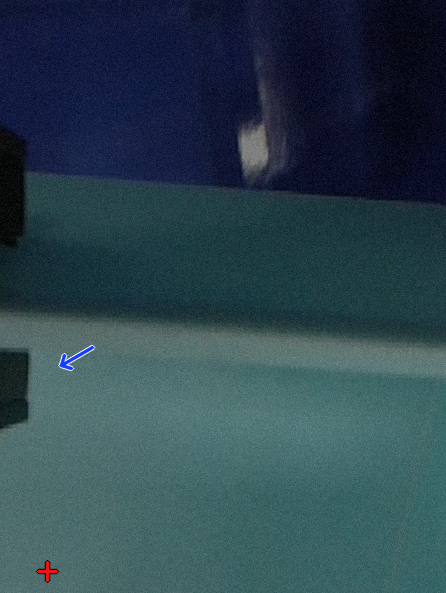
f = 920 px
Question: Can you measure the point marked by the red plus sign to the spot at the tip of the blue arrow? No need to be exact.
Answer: 5 cm.

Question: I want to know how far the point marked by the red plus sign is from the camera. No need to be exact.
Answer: 21 cm.

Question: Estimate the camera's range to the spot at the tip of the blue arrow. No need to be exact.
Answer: 20 cm.

